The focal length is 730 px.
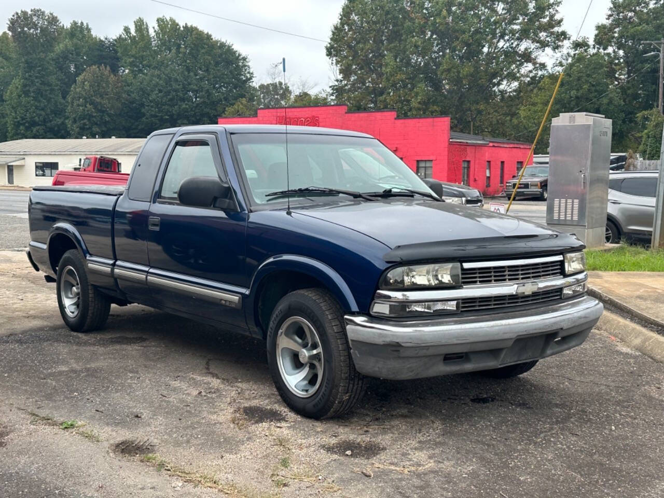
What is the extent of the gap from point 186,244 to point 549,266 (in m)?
2.49

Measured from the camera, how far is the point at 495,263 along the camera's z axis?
412 centimetres

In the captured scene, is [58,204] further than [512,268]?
Yes

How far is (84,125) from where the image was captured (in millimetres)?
75938

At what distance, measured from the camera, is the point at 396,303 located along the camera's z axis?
3.91 metres

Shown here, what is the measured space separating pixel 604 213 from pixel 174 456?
9.82m

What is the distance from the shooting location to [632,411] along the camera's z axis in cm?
470

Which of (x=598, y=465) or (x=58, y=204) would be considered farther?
(x=58, y=204)

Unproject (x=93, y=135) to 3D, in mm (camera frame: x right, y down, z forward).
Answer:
(-24803, -11823, 76125)

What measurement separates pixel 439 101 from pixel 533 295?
5899cm

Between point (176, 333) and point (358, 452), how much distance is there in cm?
320

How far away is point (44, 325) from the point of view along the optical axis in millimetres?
6910

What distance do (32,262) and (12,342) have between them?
1442 mm

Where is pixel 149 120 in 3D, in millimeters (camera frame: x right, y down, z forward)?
(-18815, -13264, 75438)

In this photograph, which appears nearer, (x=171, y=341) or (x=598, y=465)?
(x=598, y=465)

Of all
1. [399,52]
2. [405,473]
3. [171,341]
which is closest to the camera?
[405,473]

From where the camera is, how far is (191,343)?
632cm

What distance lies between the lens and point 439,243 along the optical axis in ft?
13.2

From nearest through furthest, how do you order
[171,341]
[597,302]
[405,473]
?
1. [405,473]
2. [597,302]
3. [171,341]

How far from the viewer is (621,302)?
748cm

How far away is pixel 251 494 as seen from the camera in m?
3.42

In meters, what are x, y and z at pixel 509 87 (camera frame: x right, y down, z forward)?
(15.41, -13.97, 63.59)

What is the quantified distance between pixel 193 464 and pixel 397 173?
2.88 metres
